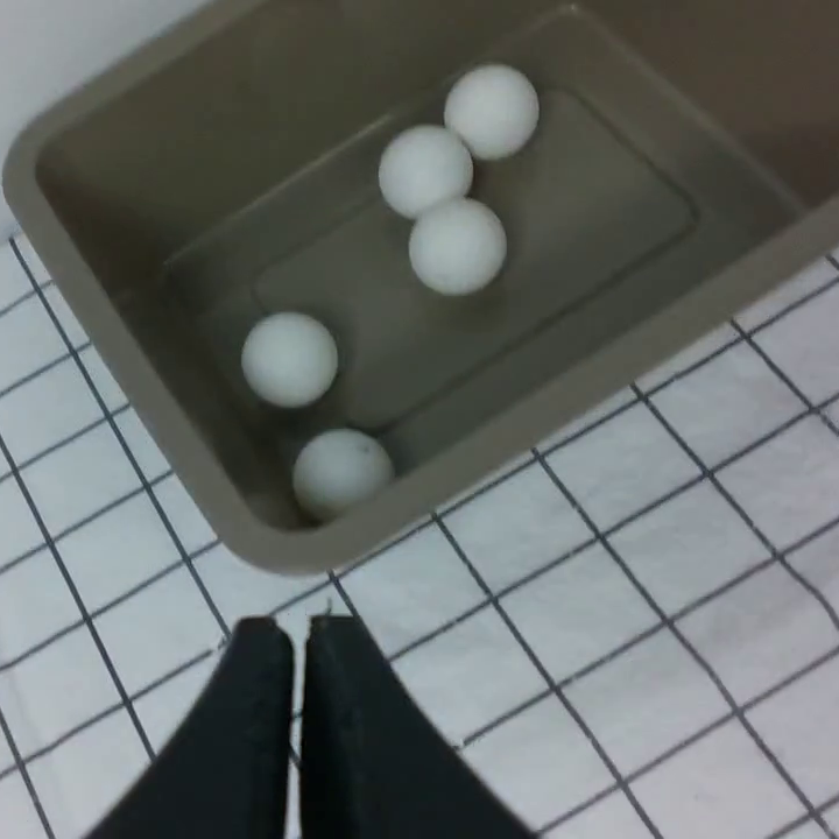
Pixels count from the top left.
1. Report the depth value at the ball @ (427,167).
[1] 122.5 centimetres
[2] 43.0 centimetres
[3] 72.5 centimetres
2
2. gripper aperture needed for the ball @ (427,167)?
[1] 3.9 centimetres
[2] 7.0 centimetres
1
